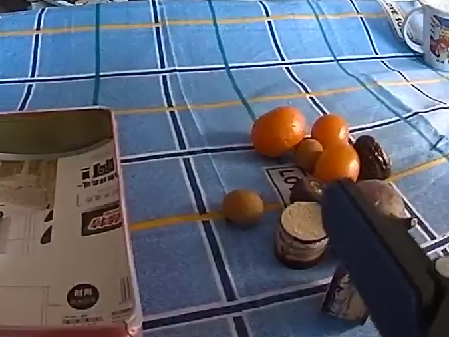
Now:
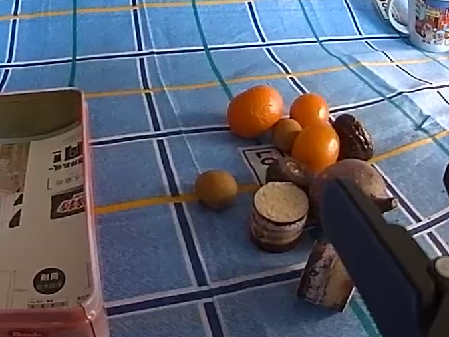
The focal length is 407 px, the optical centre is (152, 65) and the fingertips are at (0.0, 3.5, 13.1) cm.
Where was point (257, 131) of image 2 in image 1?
[280, 151]
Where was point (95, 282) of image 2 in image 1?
[136, 299]
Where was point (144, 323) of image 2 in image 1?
[176, 336]
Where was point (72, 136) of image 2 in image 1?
[100, 153]
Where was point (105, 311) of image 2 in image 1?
[141, 326]
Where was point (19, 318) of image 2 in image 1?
[60, 333]
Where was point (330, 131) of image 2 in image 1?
[350, 151]
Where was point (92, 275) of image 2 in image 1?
[132, 292]
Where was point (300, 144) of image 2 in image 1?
[322, 164]
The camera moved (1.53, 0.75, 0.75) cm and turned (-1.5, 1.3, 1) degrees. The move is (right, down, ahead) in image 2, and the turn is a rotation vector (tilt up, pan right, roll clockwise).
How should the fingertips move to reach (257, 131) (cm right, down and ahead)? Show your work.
Same point in image 1: (280, 151)
Lens distortion: too large to triangulate
Depth ≈ 31.0 cm
Right of the camera ≈ 8.3 cm
Down from the camera ≈ 5.2 cm
From the fingertips = (right, down, depth) - fingertips = (8.3, 5.2, 31.0) - (0.0, 3.5, 13.1) = (8.3, 1.7, 17.9) cm
Would the fingertips close on that exact spot? no
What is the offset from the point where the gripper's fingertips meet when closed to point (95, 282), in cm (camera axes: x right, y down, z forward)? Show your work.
Same point in image 1: (136, 299)
Lens distortion: too large to triangulate
Depth ≈ 15.4 cm
Right of the camera ≈ -2.4 cm
Down from the camera ≈ 9.2 cm
From the fingertips = (right, down, depth) - fingertips = (-2.4, 9.2, 15.4) - (0.0, 3.5, 13.1) = (-2.4, 5.7, 2.3) cm
Would the fingertips close on that exact spot? no
